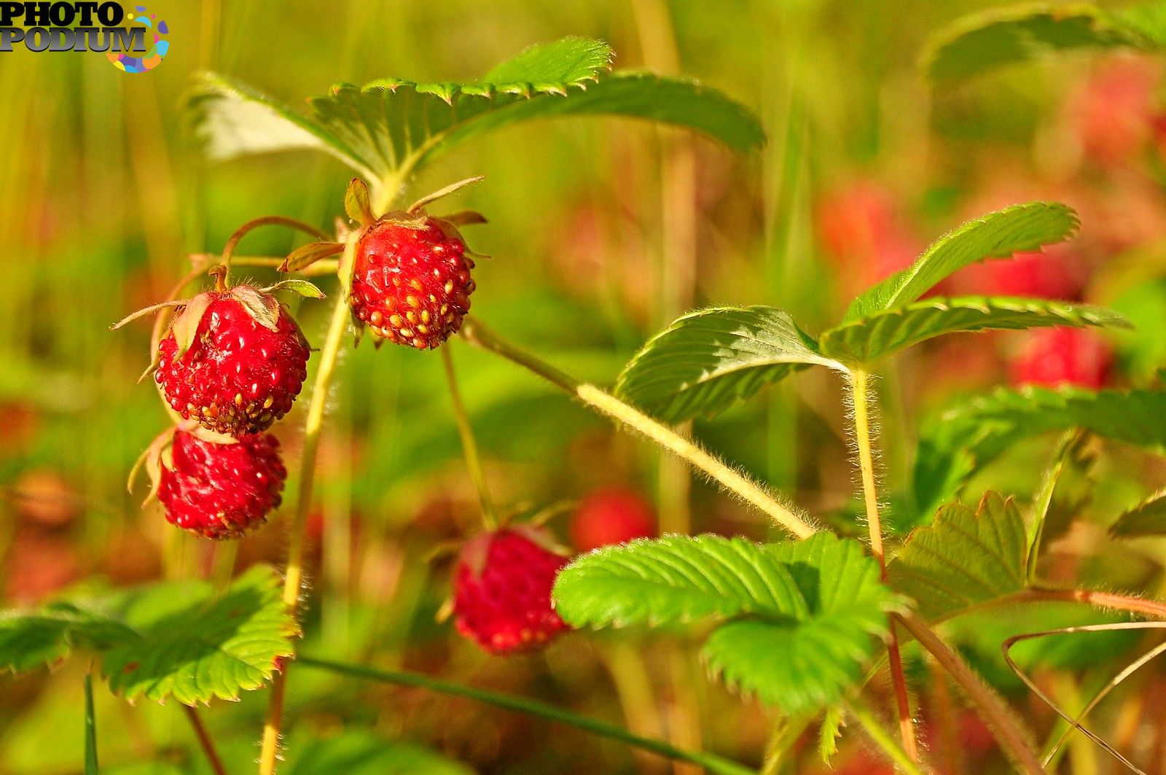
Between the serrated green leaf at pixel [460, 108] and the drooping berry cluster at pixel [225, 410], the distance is 3 centimeters.
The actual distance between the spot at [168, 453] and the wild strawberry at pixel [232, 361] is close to 2 centimeters.
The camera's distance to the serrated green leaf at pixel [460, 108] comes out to 14 centimeters.
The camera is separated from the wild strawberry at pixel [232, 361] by 13 centimeters.
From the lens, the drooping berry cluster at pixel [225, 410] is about 13 centimeters away.
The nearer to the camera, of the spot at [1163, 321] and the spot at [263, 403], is the spot at [263, 403].
